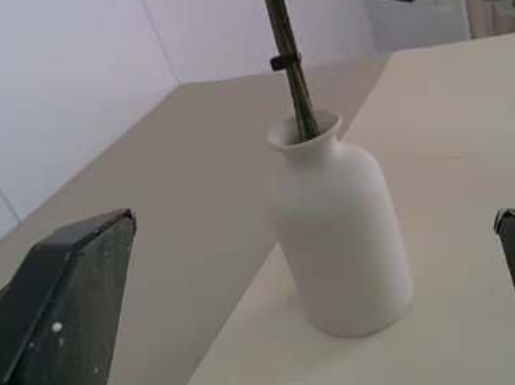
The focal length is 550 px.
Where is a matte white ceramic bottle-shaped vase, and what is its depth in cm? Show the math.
Location: (333, 214)
Edges: (279, 240), (393, 209)
Span in pixels = √((393 - 279)² + (240 - 209)²) = 118 px
Actual span ≈ 7.5 cm
Depth = focal length × actual span / span in pixels = 550 × 7.5 / 118 = 35.0 cm
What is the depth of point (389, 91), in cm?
67.8
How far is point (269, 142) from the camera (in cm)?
32.3
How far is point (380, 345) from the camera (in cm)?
35.3
